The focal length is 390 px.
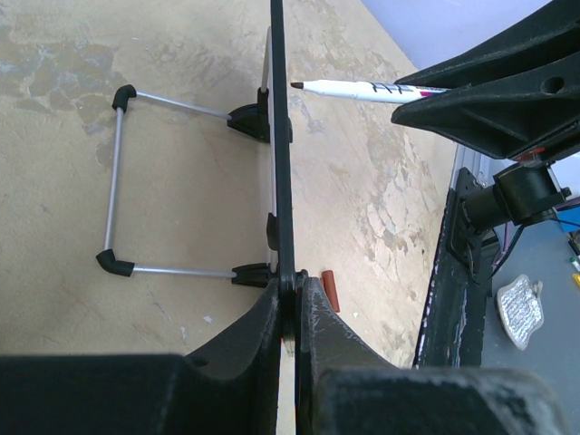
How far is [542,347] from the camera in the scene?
0.602m

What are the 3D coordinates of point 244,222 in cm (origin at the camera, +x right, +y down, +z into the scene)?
(-4.1, 0.5, 36.3)

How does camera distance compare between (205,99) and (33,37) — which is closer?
(33,37)

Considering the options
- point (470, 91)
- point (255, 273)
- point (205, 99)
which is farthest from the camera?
point (205, 99)

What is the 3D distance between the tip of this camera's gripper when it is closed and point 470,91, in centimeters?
13.9

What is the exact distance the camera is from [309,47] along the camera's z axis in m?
0.532

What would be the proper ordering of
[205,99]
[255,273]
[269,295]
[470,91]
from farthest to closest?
1. [205,99]
2. [255,273]
3. [470,91]
4. [269,295]

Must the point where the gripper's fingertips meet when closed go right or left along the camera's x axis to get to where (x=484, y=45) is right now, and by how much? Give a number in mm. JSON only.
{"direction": "right", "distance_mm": 101}

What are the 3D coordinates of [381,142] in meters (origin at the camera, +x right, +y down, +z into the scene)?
(0.131, -0.107, 0.553)

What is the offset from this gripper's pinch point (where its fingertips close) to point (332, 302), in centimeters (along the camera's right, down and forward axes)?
(3.9, 5.7, 23.3)

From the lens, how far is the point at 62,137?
0.295 metres

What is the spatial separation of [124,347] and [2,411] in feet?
0.856

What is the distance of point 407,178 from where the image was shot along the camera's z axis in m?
0.563

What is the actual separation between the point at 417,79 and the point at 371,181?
0.295 m

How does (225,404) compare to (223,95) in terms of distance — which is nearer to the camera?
(225,404)

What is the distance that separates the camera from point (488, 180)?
28.92 inches

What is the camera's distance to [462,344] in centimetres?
48.1

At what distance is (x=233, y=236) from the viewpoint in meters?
0.350

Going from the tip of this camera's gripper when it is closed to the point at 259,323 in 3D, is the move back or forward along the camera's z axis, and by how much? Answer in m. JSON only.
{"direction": "back", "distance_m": 0.049}

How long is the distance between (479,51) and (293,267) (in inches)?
6.33

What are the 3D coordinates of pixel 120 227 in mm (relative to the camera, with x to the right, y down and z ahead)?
(-124, 7, 296)

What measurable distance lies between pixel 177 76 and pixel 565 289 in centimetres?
82.1

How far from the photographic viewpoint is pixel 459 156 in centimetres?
69.5

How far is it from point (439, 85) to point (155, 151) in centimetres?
23.1

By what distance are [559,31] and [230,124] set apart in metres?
0.284

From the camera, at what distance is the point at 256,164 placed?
39.6cm
